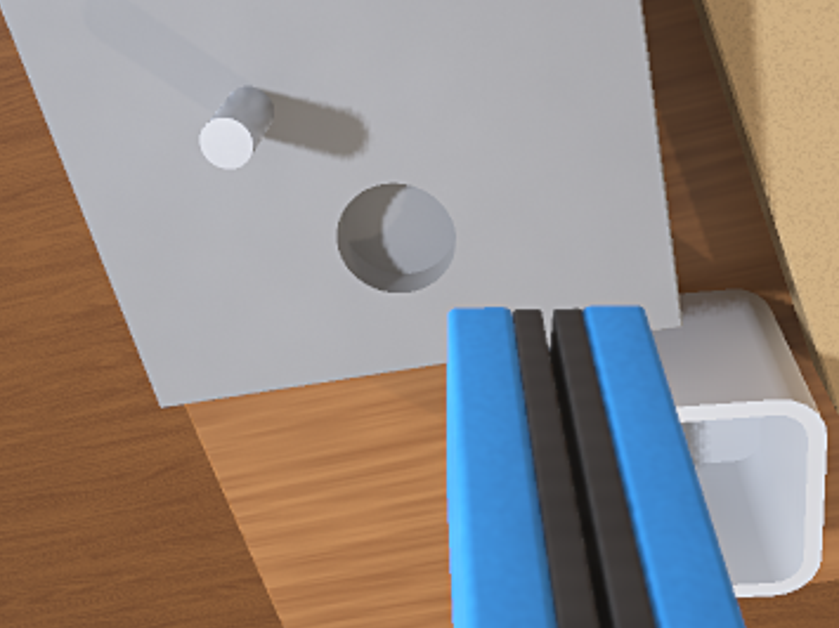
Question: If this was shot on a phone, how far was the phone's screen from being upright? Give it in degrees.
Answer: Approximately 61 degrees.

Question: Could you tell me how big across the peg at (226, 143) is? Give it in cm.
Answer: Approximately 1.1cm.

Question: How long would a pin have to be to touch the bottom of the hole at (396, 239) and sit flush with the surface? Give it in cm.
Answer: Approximately 1.0cm.

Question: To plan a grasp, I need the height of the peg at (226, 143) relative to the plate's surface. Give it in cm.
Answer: Approximately 2.2cm.

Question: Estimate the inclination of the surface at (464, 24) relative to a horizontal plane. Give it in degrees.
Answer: Approximately 0 degrees.

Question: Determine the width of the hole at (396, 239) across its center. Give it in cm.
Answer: Approximately 2.7cm.

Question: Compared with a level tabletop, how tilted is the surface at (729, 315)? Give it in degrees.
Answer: Approximately 90 degrees.

